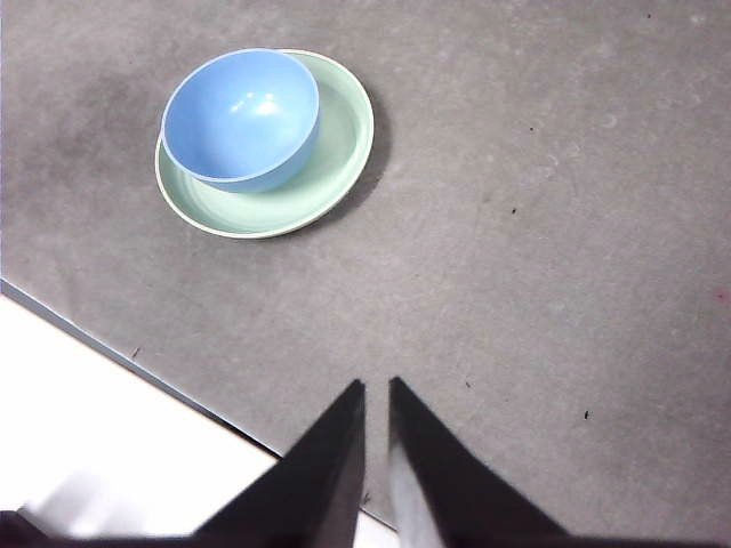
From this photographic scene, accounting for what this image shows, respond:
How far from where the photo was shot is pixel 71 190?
1.630 ft

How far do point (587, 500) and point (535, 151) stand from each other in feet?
0.898

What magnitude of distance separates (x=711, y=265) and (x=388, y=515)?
29.7cm

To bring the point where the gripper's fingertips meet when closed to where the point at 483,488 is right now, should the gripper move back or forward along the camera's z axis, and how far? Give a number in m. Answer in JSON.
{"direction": "back", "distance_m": 0.047}

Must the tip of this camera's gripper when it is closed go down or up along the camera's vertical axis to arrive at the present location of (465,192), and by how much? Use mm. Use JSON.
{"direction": "up", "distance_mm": 98}

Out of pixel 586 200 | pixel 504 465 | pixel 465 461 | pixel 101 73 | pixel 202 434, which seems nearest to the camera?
pixel 465 461

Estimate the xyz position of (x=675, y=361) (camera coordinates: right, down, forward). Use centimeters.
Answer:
(21.1, 6.2, 36.4)

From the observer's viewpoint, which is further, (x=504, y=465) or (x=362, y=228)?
(x=362, y=228)

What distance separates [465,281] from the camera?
407 millimetres

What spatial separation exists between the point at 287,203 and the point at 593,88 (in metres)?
0.289

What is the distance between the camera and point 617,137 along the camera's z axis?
436mm

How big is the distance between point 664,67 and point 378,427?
0.396 m

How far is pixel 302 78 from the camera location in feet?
1.444

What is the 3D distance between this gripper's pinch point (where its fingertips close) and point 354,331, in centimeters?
28.2

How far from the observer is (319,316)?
0.413 m

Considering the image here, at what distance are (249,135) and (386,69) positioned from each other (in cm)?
14.7

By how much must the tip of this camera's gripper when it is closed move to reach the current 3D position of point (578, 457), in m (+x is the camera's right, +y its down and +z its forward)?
(0.136, 0.095, 0.226)

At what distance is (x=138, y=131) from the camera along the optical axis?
0.514 meters

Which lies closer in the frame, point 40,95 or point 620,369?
point 620,369

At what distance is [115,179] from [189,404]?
23.6 cm

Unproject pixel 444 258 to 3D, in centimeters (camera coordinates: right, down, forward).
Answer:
(5.7, -1.1, 41.6)

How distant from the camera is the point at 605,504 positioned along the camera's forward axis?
1.104ft

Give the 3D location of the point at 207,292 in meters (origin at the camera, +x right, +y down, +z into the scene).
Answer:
(-0.141, 0.017, 0.435)

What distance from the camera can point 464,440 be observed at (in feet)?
1.192

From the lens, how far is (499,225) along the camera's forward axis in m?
0.421

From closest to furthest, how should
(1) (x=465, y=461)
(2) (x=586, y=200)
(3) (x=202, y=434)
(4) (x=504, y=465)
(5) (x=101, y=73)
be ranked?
(1) (x=465, y=461) < (4) (x=504, y=465) < (3) (x=202, y=434) < (2) (x=586, y=200) < (5) (x=101, y=73)
